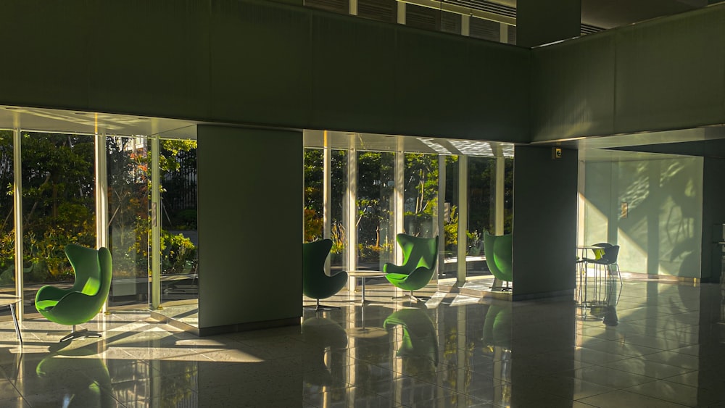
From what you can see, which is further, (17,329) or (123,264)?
(123,264)

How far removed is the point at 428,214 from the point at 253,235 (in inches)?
200

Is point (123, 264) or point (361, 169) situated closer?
point (123, 264)

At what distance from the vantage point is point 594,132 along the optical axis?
9633 millimetres

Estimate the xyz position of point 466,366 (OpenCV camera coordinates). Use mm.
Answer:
(1056, 1648, 6430)

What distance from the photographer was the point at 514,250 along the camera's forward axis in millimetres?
10891

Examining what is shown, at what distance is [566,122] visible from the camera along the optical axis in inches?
398

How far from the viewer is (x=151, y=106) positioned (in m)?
7.20

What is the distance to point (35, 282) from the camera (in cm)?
915

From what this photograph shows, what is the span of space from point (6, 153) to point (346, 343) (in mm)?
5537

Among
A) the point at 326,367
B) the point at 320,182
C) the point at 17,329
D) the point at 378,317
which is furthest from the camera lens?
the point at 320,182

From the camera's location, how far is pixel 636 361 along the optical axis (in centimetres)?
670

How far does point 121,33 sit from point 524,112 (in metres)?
6.55

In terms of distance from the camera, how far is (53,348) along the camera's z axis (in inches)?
285

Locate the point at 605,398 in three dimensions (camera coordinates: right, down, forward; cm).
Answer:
(205, 165, 537)

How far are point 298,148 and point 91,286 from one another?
3337 mm

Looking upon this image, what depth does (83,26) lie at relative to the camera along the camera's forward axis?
22.1 feet

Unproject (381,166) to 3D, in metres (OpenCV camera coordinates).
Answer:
(0.37, -0.73, 12.30)

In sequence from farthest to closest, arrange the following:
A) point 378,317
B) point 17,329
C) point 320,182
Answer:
point 320,182 → point 378,317 → point 17,329

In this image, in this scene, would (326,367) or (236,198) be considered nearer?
(326,367)

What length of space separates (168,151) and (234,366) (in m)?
3.44

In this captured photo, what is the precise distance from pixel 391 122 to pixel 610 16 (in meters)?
7.69

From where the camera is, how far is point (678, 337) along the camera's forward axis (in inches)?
316
